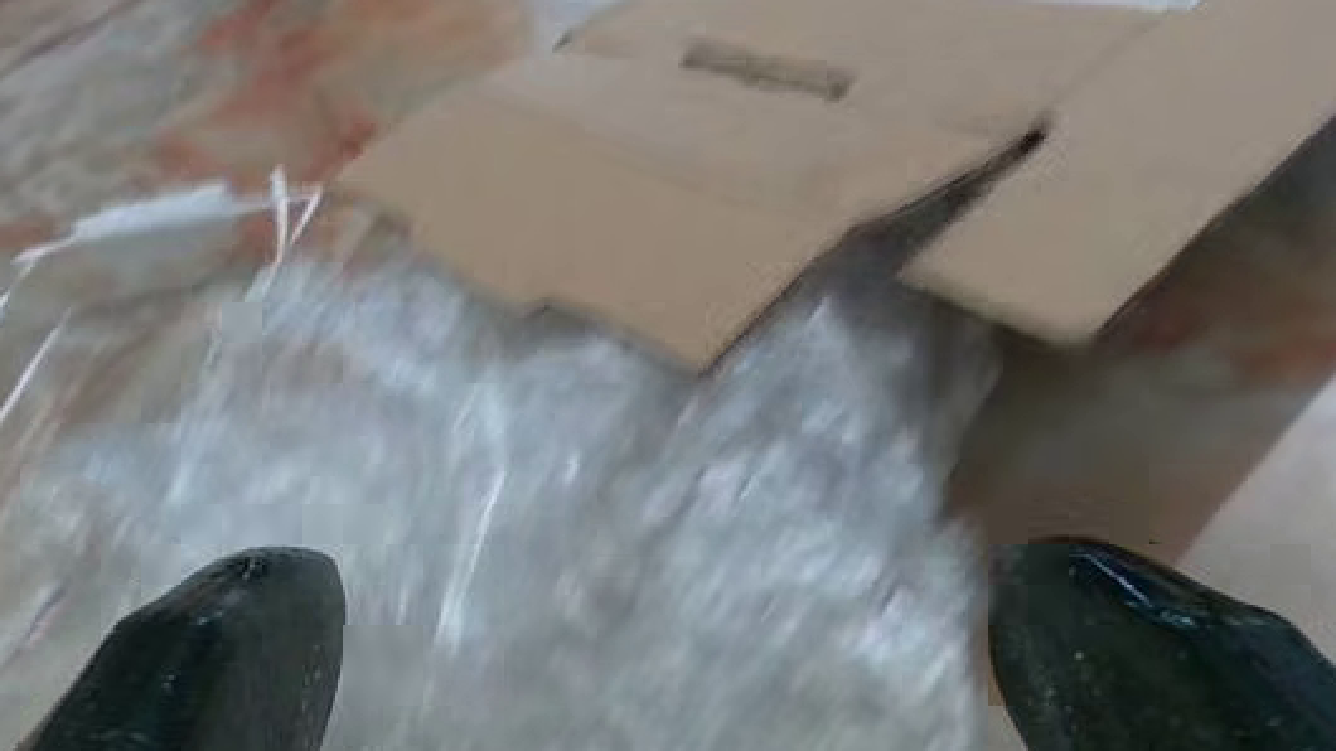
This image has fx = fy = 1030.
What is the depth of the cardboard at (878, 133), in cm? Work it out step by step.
Physical size: about 15.1 cm
Edge pixels: (394, 133), (1312, 133)
Size in the image = 1312 - 394 = 918 px
Distance from the camera = focal length * physical size / size in the image = 1030 * 15.1 / 918 = 16.9 cm
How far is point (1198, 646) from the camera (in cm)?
7.0
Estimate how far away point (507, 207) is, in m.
0.164
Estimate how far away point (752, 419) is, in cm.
11.6
